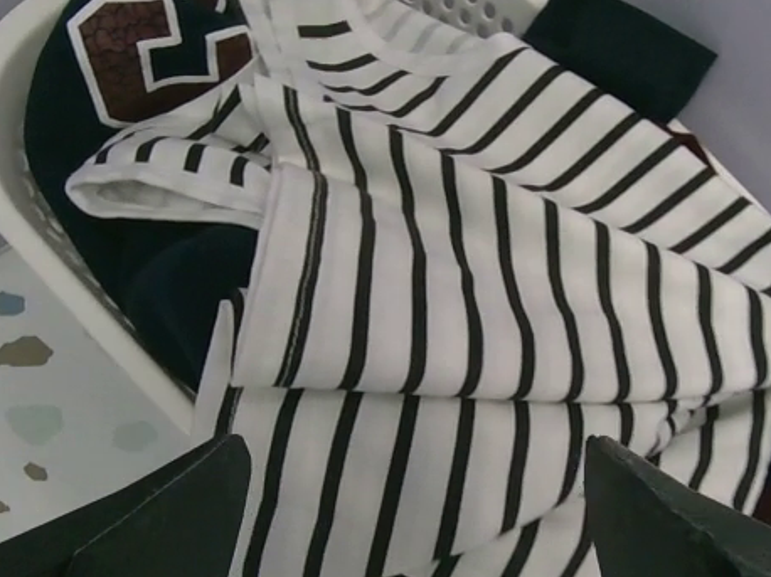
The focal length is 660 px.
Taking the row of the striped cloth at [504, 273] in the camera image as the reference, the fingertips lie below it.
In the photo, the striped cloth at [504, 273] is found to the right of the gripper.
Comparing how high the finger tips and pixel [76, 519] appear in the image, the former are higher.
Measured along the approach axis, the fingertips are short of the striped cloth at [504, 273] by 99 mm.
